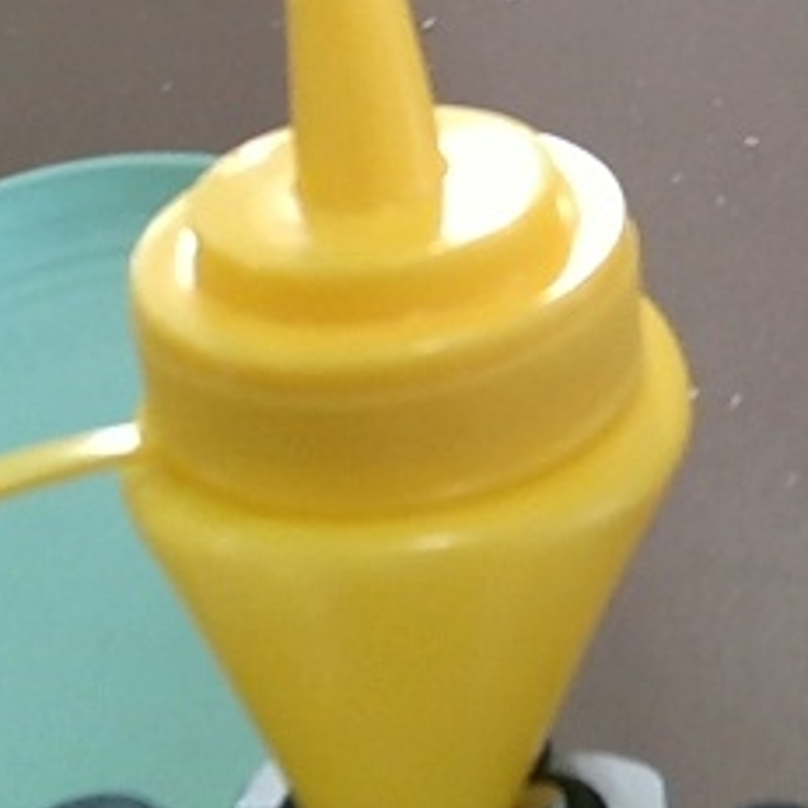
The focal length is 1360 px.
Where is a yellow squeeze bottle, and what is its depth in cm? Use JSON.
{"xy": [414, 417], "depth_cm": 8.1}
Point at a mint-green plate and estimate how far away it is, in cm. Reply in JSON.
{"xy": [1, 662], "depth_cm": 28.5}
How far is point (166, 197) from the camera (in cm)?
34.7
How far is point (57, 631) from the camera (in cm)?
28.8
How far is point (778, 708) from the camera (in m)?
0.271
